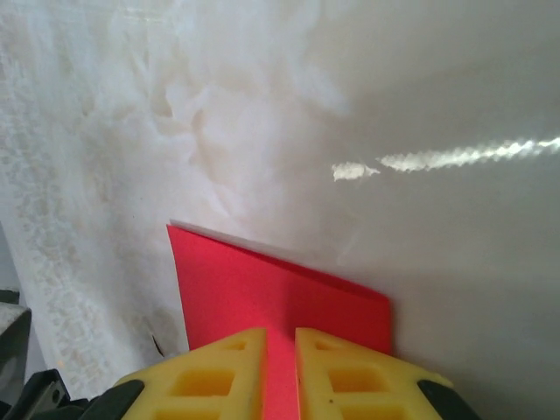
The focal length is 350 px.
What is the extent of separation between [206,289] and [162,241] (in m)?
0.031

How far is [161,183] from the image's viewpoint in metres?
0.128

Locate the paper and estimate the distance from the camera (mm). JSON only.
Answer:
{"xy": [255, 283], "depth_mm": 101}

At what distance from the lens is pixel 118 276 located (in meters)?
0.188

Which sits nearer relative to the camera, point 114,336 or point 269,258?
point 269,258

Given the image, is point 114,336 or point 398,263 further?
point 114,336

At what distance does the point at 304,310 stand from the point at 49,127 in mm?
211

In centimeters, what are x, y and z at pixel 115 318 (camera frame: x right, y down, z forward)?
(-10.1, 6.4, 21.0)

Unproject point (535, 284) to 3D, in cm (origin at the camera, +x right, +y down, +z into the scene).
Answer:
(4.0, 1.1, 5.3)

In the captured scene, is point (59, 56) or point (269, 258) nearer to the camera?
point (269, 258)

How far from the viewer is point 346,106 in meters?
0.068

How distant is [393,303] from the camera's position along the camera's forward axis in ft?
0.234

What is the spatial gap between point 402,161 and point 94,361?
315 mm

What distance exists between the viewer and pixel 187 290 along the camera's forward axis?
5.24 inches

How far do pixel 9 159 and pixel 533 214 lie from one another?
0.418 m

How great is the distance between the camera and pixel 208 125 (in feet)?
0.328

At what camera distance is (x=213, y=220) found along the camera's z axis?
110 mm

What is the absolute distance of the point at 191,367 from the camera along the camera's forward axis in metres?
0.069
